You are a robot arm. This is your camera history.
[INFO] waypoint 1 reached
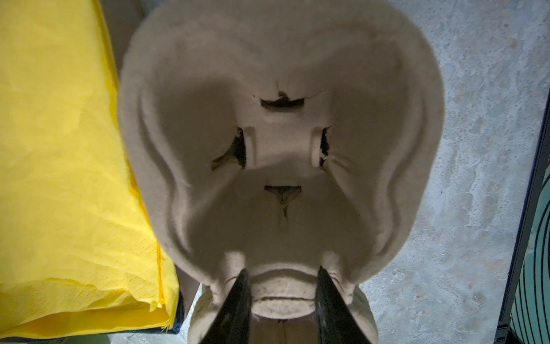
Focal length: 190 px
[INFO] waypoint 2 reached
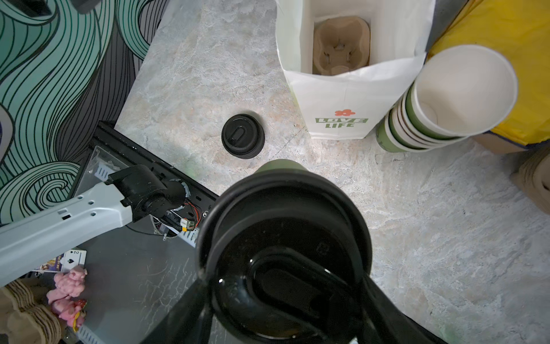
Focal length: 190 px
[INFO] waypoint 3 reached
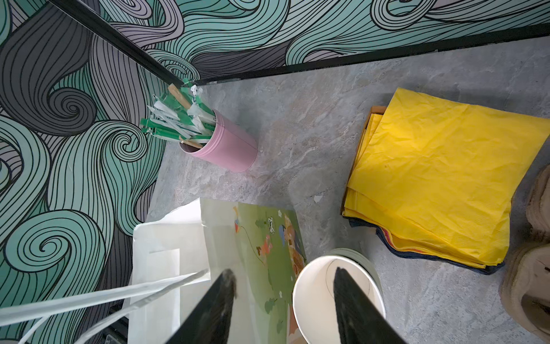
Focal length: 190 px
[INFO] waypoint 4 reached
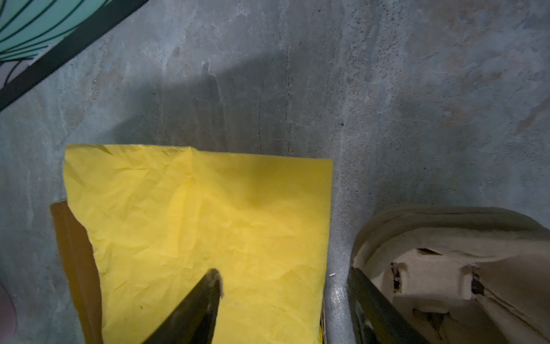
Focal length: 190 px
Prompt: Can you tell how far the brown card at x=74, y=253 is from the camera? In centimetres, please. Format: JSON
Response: {"result_cm": 16.8}

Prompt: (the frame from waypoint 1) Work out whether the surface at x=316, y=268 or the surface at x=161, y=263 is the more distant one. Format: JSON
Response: {"result": "surface at x=161, y=263"}

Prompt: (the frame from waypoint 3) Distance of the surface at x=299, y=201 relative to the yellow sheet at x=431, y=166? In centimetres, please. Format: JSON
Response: {"result_cm": 24.7}

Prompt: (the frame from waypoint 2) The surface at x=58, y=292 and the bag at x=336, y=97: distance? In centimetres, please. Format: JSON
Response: {"result_cm": 76.6}

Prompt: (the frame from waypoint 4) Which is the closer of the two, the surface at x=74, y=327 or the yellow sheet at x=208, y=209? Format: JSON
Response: {"result": "yellow sheet at x=208, y=209"}

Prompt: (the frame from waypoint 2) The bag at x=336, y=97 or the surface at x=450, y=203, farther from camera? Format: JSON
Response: {"result": "surface at x=450, y=203"}

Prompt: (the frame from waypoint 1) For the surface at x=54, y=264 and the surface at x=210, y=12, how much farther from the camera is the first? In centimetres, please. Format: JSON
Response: {"result_cm": 7.9}

